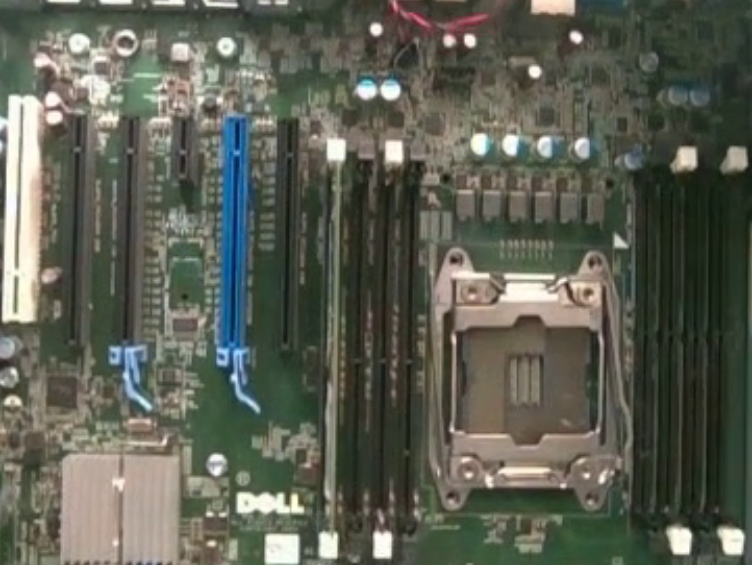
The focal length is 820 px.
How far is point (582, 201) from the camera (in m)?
0.33
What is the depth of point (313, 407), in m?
0.32
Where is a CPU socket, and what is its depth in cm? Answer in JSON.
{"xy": [528, 405], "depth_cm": 32.4}
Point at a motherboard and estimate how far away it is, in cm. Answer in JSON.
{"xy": [357, 305], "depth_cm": 32.4}
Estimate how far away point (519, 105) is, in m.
0.33
